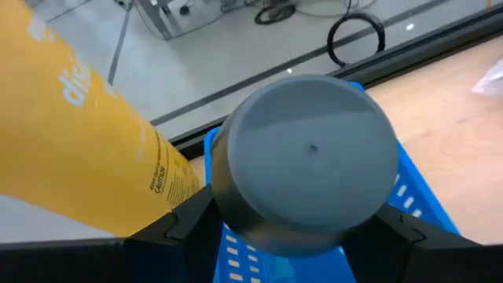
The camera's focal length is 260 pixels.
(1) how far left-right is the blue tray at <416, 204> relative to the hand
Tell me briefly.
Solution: Maybe 7.5cm right.
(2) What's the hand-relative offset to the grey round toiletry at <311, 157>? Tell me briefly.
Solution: Estimate: 0.4cm right, 3.1cm up and 3.8cm back.
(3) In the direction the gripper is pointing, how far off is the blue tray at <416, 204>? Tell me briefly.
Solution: About 1.6cm.
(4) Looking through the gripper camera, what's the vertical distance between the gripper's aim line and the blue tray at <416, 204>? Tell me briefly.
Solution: It's 1.9cm down.
